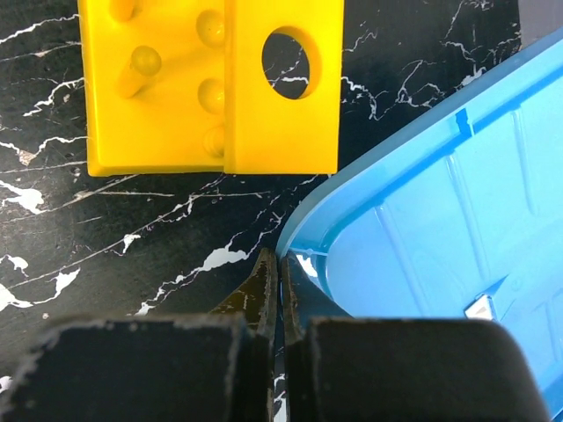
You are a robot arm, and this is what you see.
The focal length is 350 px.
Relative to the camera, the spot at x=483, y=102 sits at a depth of 15 cm.
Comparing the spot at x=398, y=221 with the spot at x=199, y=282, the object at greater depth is the spot at x=199, y=282.
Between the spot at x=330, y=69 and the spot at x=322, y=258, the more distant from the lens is the spot at x=322, y=258.
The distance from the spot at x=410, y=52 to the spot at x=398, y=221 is 16 cm.
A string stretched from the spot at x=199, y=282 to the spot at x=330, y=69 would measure 14 cm.
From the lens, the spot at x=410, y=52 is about 25 cm away.
